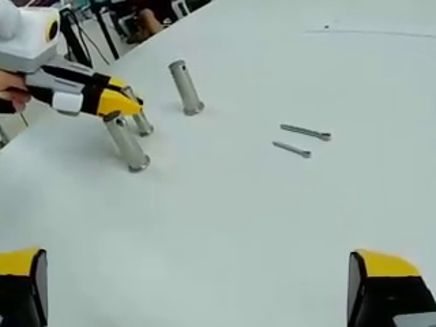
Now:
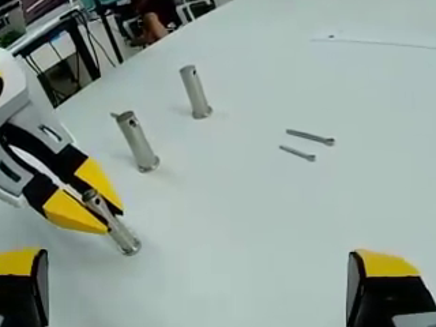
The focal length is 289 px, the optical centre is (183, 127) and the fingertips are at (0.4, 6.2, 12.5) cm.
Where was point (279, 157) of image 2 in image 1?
[273, 154]
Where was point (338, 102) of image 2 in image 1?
[334, 95]
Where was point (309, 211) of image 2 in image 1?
[305, 210]
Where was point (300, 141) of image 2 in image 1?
[295, 136]
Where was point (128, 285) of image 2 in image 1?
[123, 285]
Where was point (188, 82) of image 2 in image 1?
[178, 78]
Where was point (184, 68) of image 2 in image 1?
[174, 64]
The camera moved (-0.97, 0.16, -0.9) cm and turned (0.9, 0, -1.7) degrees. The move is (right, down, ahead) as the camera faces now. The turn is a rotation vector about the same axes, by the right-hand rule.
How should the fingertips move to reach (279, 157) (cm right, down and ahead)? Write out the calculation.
Match in image 1: (273, 154)
Lens distortion: small
Without the rotation = (273, 154) rotated by (-0.9, 0, 1.7) degrees = (272, 161)
Shift in x = 272 − 279 = -7 px, too small to triangulate
Depth ≈ 25.6 cm
Right of the camera ≈ 8.9 cm
Down from the camera ≈ 2.8 cm
From the fingertips = (right, down, depth) − fingertips = (8.9, 2.8, 25.6) − (0.4, 6.2, 12.5) = (8.5, -3.4, 13.1) cm
Would closing now pinch that exact spot? no
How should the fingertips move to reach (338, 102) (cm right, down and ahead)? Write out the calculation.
Match in image 1: (334, 95)
Lens distortion: too large to triangulate
Depth ≈ 29.2 cm
Right of the camera ≈ 17.5 cm
Down from the camera ≈ -2.8 cm
From the fingertips = (right, down, depth) − fingertips = (17.5, -2.8, 29.2) − (0.4, 6.2, 12.5) = (17.1, -9.0, 16.7) cm
Would closing now pinch that exact spot? no
